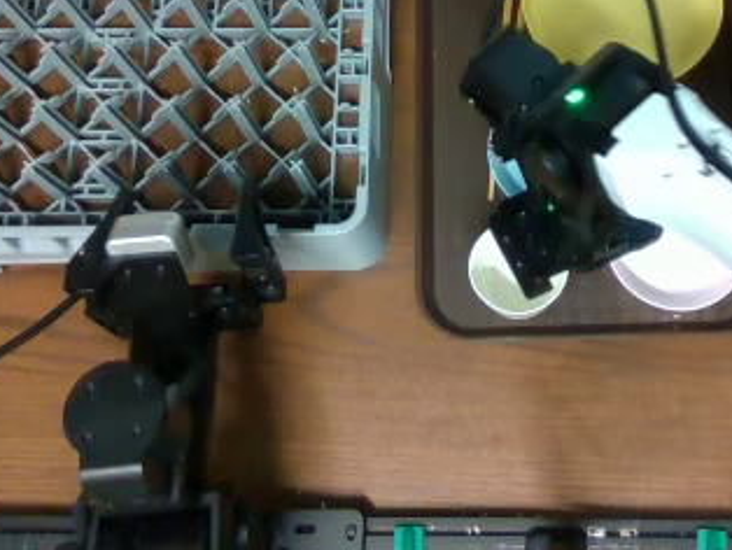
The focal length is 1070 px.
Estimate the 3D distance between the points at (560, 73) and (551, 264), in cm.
14.7
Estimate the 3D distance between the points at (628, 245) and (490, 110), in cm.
14.8
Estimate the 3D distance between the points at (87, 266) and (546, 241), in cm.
30.7
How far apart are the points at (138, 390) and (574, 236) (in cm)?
29.1
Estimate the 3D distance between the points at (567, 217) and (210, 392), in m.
0.26
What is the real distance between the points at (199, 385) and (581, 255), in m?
0.27
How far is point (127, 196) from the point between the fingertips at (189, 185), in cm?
4.4
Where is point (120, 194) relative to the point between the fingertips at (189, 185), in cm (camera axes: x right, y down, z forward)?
-4.5, 0.6, -1.4
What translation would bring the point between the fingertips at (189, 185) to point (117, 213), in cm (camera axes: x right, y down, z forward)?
-4.3, 1.8, -2.4
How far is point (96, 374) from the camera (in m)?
0.60
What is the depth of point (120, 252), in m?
0.75
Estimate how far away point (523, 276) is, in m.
0.76
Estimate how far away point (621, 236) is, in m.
0.74
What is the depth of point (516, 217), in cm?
74.8
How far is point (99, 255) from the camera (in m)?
0.71
